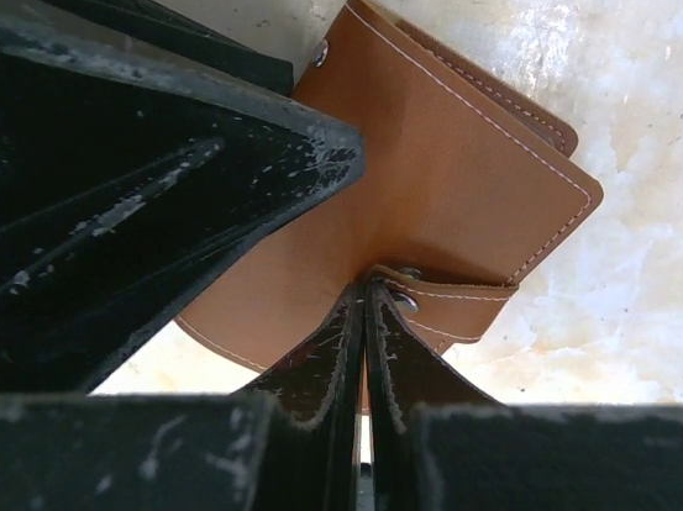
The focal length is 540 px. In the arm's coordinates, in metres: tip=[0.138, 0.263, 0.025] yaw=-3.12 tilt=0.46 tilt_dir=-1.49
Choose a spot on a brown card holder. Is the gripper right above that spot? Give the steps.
Brown card holder: pixel (469, 199)
Where the gripper would land: (369, 264)
Gap right in the image ≈ 0.026 m
Gap up in the image ≈ 0.030 m
Image right, in the arm's axes = (cos(yaw), sin(yaw)) = (cos(-3.12), sin(-3.12)) = (-1.000, -0.022)
Image up, in the arm's axes = (-sin(yaw), cos(yaw)) = (0.022, -1.000)
Move = gap right * image right + gap up * image up = 0.026 * (-1.000, -0.022) + 0.030 * (0.022, -1.000) = (-0.025, -0.031) m
New position = tip + move = (0.138, 0.263) + (-0.025, -0.031) = (0.113, 0.232) m
Distance to move = sqrt((-0.025)^2 + (-0.031)^2) = 0.040 m
Lined up (within 0.02 m)? 0.040 >= 0.02, so no
